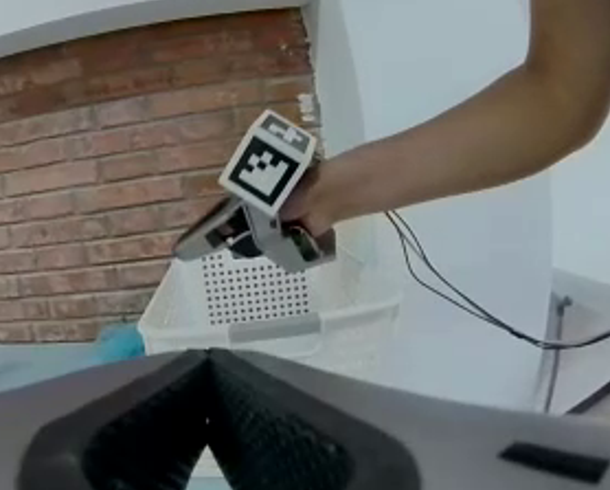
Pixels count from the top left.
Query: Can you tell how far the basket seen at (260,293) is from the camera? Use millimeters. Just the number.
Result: 627
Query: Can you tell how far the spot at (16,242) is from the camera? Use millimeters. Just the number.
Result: 548
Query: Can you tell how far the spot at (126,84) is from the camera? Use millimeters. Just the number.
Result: 549
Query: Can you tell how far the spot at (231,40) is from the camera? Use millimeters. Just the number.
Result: 590
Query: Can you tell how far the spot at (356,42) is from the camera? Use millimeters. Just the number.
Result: 479
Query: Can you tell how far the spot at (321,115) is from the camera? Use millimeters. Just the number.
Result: 670
